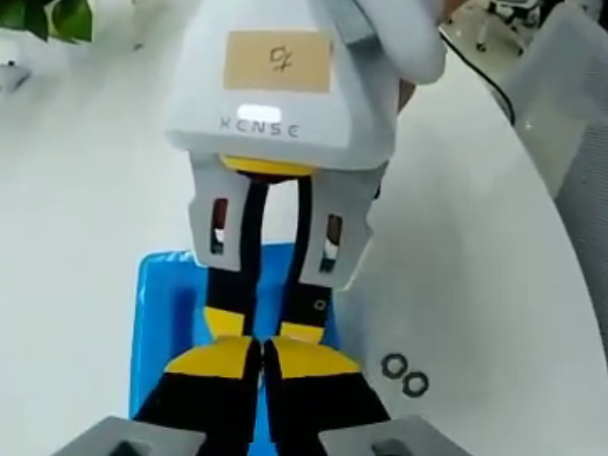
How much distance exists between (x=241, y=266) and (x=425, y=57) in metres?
0.122

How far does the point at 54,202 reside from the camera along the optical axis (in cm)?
30.1

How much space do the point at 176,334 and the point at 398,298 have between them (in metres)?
0.166

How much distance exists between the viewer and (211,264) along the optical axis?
165 millimetres

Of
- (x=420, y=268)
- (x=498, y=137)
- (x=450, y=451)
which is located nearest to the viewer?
(x=450, y=451)

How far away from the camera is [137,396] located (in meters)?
0.173

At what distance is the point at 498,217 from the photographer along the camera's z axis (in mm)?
293

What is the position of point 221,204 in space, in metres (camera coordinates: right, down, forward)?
(-0.038, -0.011, 0.159)

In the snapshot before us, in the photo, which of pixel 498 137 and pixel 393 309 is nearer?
pixel 393 309

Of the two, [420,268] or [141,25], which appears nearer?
[420,268]

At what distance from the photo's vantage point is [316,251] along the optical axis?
15.8 cm

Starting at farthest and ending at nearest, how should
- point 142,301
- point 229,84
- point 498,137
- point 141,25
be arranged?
point 141,25
point 498,137
point 142,301
point 229,84

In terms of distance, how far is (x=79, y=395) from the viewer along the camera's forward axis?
21.1 cm

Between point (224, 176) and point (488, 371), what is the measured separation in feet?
0.767

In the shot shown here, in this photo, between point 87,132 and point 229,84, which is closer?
point 229,84

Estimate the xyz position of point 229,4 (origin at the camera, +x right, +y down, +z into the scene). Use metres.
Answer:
(-0.018, -0.058, 0.077)

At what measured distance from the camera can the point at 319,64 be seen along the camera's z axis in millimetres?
76

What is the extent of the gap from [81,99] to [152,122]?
0.485ft

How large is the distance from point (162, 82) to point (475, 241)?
401 mm

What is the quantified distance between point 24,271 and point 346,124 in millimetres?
337

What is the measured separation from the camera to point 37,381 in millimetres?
210

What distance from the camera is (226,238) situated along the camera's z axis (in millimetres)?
161

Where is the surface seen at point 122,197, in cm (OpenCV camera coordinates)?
(-17.3, -2.5, 30.6)
